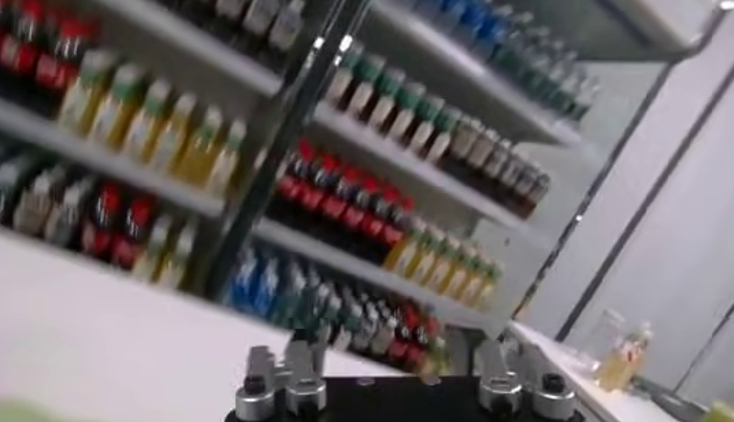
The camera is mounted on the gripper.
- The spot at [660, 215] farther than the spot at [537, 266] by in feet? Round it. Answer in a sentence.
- Relative to the spot at [537, 266], the spot at [660, 215] is further back by 3 ft.
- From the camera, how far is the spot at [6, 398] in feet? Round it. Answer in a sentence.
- The photo places the spot at [6, 398] at a depth of 1 ft.
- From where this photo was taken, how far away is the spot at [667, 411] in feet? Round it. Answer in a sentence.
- The estimated depth of the spot at [667, 411] from the camera is 5 ft.
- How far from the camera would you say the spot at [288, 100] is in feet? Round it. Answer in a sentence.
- The spot at [288, 100] is at a depth of 4 ft.
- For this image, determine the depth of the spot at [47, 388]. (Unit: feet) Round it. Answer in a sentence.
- Looking through the camera, the spot at [47, 388] is about 1 ft away.
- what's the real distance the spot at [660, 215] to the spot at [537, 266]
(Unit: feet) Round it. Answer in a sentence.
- The vector from the spot at [660, 215] to the spot at [537, 266] has a length of 5 ft.
